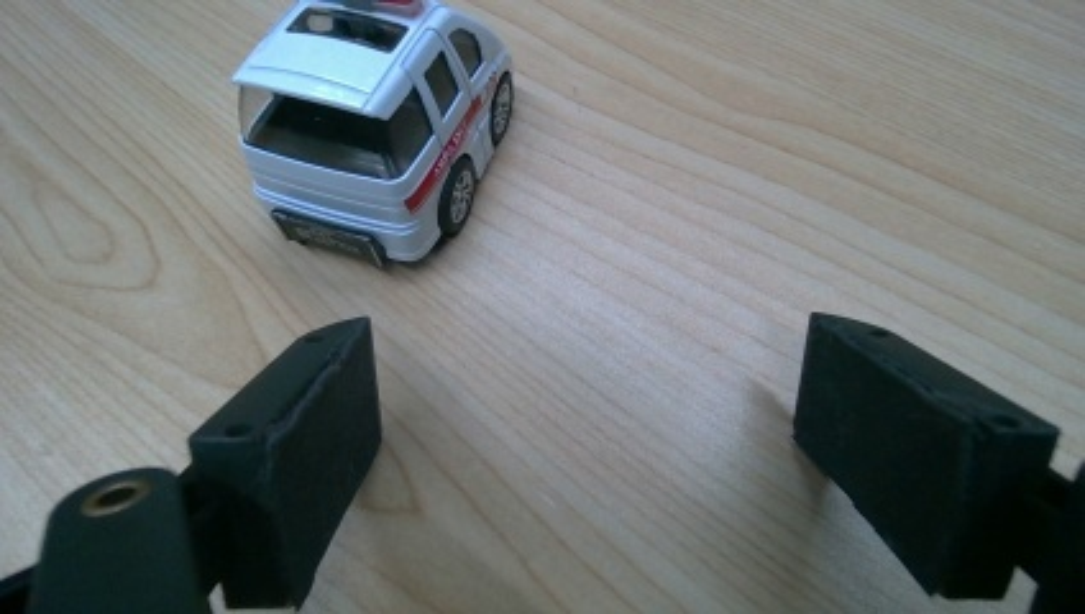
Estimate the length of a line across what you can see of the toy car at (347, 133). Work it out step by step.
Actual span ≈ 5.7 cm
Edges: (241, 133), (505, 133)
Span in pixels = 505 - 241 = 264 px
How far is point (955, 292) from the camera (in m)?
0.118
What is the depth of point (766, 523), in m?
0.095
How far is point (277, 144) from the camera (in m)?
0.102
